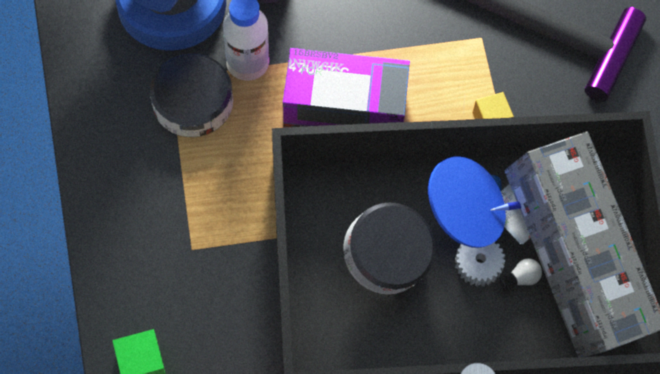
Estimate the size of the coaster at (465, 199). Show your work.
Physical span: about 9.3 cm
Opposite edges: (446, 160), (488, 245)
Span in pixels = sqrt((488 - 446)^2 + (245 - 160)^2) = 95 px
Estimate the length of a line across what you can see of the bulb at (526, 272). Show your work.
Physical span: about 4.0 cm
Opposite edges: (507, 290), (538, 263)
Span in pixels = sqrt((538 - 507)^2 + (290 - 263)^2) = 41 px
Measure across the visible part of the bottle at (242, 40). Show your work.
Physical span: about 4.5 cm
Opposite edges: (224, 40), (268, 40)
Span in pixels = 268 - 224 = 44 px
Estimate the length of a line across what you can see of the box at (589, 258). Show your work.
Physical span: about 19.8 cm
Opposite edges: (545, 146), (623, 343)
Span in pixels = sqrt((623 - 545)^2 + (343 - 146)^2) = 212 px
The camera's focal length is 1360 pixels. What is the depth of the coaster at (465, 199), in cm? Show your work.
Depth = focal length * physical span / span in pixels = 1360 * 9.3 / 95 = 133.1 cm
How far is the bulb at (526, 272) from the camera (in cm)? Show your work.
Depth = focal length * physical span / span in pixels = 1360 * 4.0 / 41 = 132.7 cm
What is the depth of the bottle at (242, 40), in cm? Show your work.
Depth = focal length * physical span / span in pixels = 1360 * 4.5 / 44 = 139.1 cm
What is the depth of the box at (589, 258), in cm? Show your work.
Depth = focal length * physical span / span in pixels = 1360 * 19.8 / 212 = 127.0 cm
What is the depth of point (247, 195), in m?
1.41
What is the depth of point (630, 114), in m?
1.37
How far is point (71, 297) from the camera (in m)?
2.24
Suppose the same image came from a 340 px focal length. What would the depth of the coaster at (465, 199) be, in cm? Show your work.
Depth = focal length * physical span / span in pixels = 340 * 9.3 / 95 = 33.3 cm
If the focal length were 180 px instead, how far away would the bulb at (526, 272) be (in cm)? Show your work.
Depth = focal length * physical span / span in pixels = 180 * 4.0 / 41 = 17.6 cm
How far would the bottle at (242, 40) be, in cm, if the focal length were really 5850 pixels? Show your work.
Depth = focal length * physical span / span in pixels = 5850 * 4.5 / 44 = 598.3 cm
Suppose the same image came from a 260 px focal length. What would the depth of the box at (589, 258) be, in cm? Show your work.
Depth = focal length * physical span / span in pixels = 260 * 19.8 / 212 = 24.3 cm
